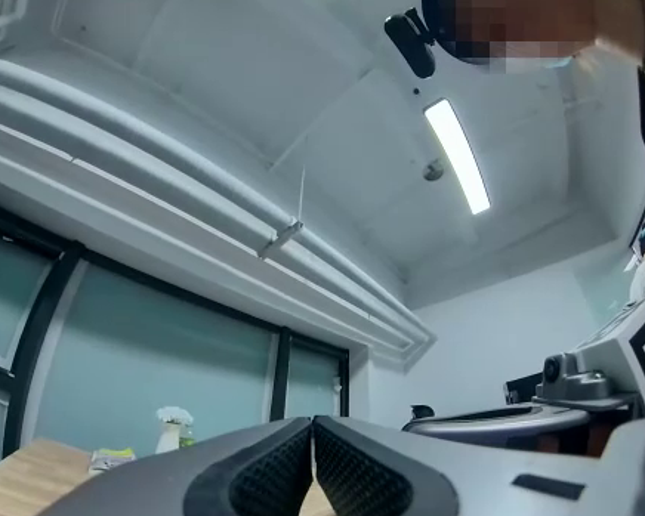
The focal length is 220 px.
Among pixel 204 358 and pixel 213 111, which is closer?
pixel 204 358

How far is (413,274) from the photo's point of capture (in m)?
3.479

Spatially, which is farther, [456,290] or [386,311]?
[456,290]

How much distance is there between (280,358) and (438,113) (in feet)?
7.243

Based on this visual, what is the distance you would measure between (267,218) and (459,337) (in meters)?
2.674

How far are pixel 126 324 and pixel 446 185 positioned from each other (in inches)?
126.23

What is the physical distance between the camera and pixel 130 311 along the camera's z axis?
3.532 ft

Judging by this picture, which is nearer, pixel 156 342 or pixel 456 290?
pixel 156 342

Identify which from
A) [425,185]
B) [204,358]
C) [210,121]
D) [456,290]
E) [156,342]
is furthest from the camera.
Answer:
[456,290]

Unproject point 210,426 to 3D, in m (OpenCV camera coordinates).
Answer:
(-0.730, 1.084, 1.081)

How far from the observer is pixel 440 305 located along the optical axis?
9.482 ft

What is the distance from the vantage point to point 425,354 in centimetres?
263.1

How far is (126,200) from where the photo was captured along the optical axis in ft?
3.298

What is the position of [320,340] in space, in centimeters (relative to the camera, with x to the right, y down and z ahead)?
(-1.6, 81.8, 209.2)

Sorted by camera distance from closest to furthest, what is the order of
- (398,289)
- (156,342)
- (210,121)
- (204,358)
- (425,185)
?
(156,342)
(204,358)
(210,121)
(425,185)
(398,289)

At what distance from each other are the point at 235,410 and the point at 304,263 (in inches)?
45.43

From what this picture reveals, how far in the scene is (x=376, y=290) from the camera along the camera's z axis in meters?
1.740

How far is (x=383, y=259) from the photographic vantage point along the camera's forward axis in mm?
3264

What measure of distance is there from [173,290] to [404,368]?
9.329ft

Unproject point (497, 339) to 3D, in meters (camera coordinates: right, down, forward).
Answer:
(2.076, 0.860, 2.136)

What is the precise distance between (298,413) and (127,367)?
1.365 metres

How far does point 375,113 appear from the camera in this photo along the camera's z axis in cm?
188.8

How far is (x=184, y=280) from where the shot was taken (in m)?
1.271
